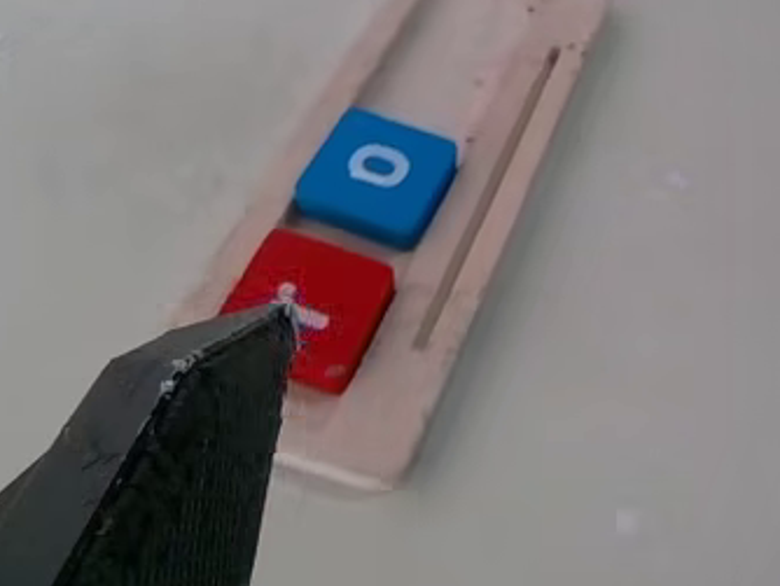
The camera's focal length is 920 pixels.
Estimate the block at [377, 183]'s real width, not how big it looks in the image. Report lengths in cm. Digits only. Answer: 3.3
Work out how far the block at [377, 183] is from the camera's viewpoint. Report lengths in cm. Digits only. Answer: 22.6
